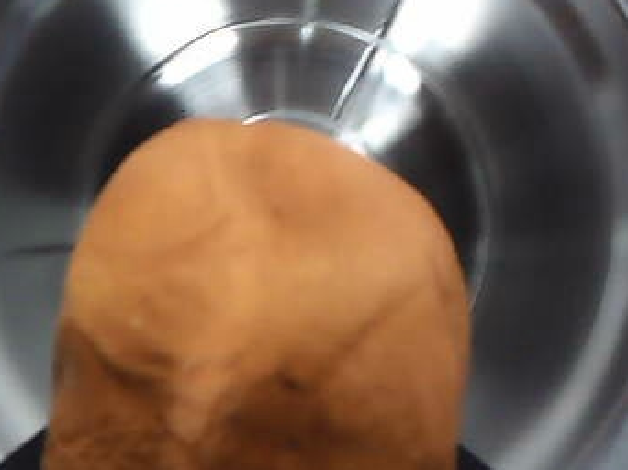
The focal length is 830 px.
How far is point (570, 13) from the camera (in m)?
0.162
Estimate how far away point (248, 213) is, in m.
0.093
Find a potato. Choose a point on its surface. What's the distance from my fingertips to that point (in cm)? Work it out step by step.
Where the fingertips would meet: at (232, 438), depth ≈ 12.3 cm
Potato: at (257, 390), depth ≈ 8.6 cm
Forward = object depth - fingertip depth = 8.6 - 12.3 = -3.7 cm
Right of the fingertips ≈ 0.2 cm
Down from the fingertips ≈ -1.4 cm
Total distance = √(forward² + right² + down²) = √((-3.7)² + 0.2² + (-1.4)²) = 4.0 cm
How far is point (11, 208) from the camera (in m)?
0.177
